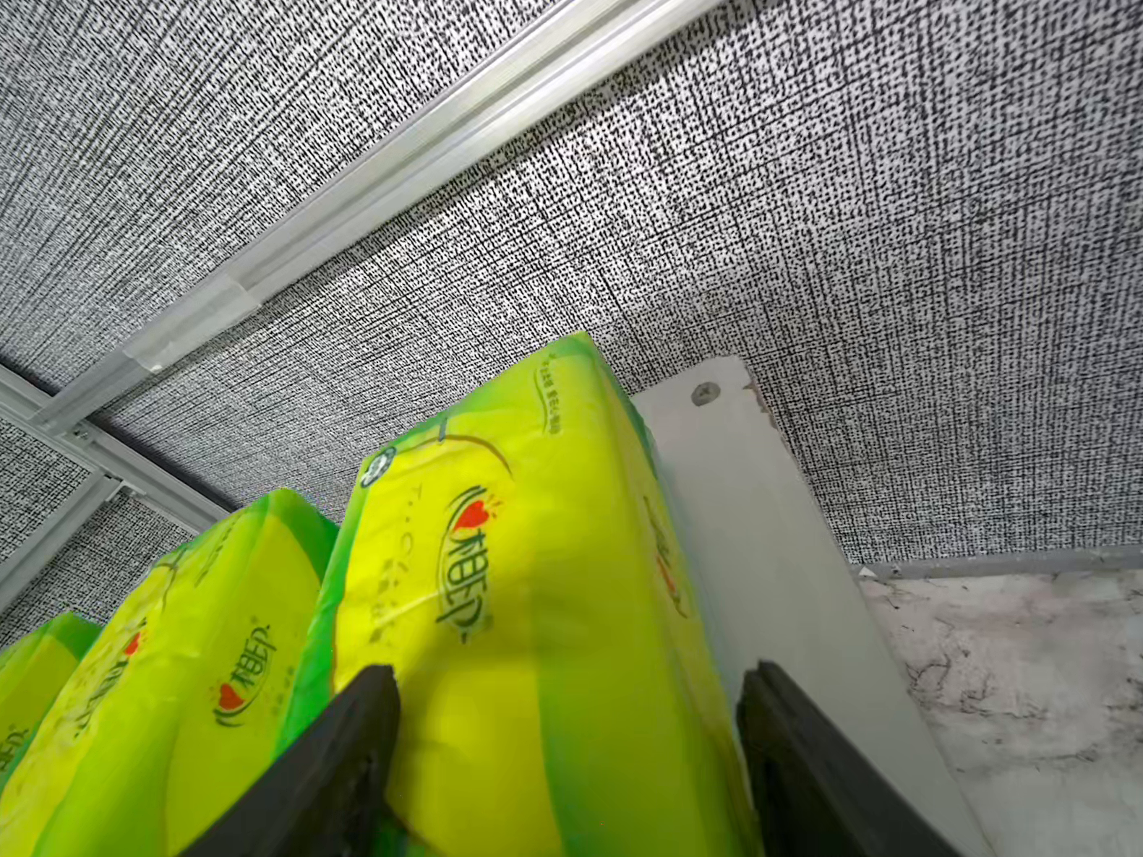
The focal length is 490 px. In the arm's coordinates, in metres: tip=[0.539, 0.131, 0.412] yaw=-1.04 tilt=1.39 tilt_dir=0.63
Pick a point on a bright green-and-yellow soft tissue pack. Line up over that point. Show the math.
Bright green-and-yellow soft tissue pack: at (496, 540)
Spot straight below the gripper: (572, 698)
Error right in the picture: about -0.006 m
Error up in the picture: about 0.023 m
Picture right, in the arm's axes = (cos(yaw), sin(yaw)) = (cos(-1.04), sin(-1.04)) = (0.506, -0.862)
Picture up, in the arm's axes = (-sin(yaw), cos(yaw)) = (0.862, 0.506)
Move = error right * picture right + error up * picture up = -0.006 * (0.506, -0.862) + 0.023 * (0.862, 0.506) = (0.017, 0.017) m
Target = tip + move = (0.539, 0.131) + (0.017, 0.017) = (0.556, 0.148) m
Distance to move = sqrt(0.017^2 + 0.017^2) = 0.024 m
Lined up before the move (within 0.02 m)? 0.024 >= 0.02, so no
